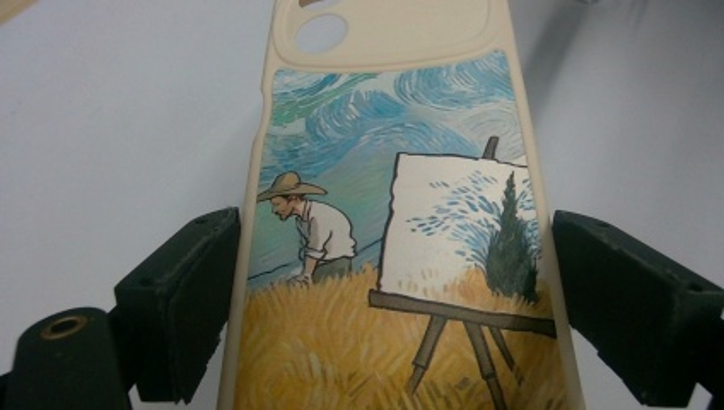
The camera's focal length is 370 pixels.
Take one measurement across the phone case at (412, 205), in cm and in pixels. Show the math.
Actual size ~ 7.0 cm
Opposite edges: (245, 205), (543, 205)
Size in pixels = 543 - 245 = 298 px
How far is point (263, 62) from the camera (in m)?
0.251
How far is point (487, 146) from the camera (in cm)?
9.1
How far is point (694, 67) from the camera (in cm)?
25.1
